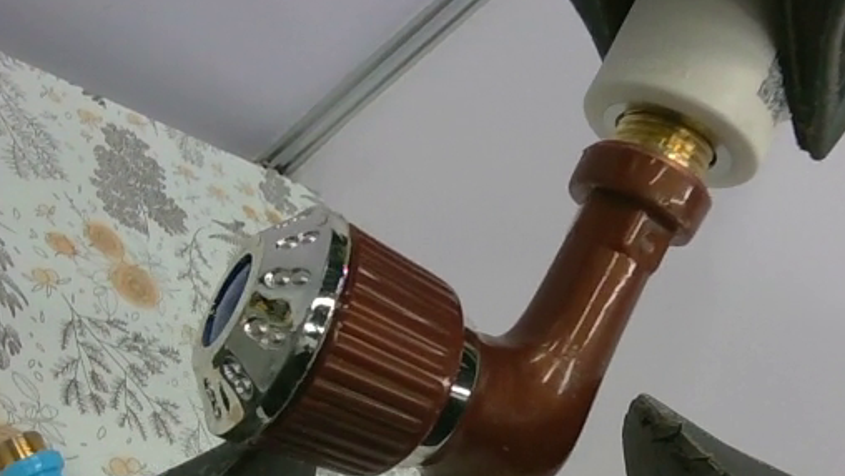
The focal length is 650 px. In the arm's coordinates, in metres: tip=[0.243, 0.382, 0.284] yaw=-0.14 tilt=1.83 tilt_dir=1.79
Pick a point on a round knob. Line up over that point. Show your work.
Round knob: at (328, 348)
Going straight down, the gripper lands: below the picture
Error right in the picture: about -0.044 m
Error up in the picture: about -0.048 m, after correcting for the viewing angle (in raw pixels, the point is above the landing spot)
Picture right, in the arm's axes = (cos(yaw), sin(yaw)) = (cos(-0.14), sin(-0.14)) = (0.990, -0.140)
Picture up, in the arm's axes = (-sin(yaw), cos(yaw)) = (0.140, 0.990)
Move = error right * picture right + error up * picture up = -0.044 * (0.990, -0.140) + (-0.048) * (0.140, 0.990) = (-0.050, -0.041) m
Goal = tip + move = (0.243, 0.382) + (-0.050, -0.041) = (0.193, 0.341) m
Length of the move = sqrt((-0.050)^2 + (-0.041)^2) = 0.065 m
Lined up before the move (within 0.02 m)? 0.065 >= 0.02, so no
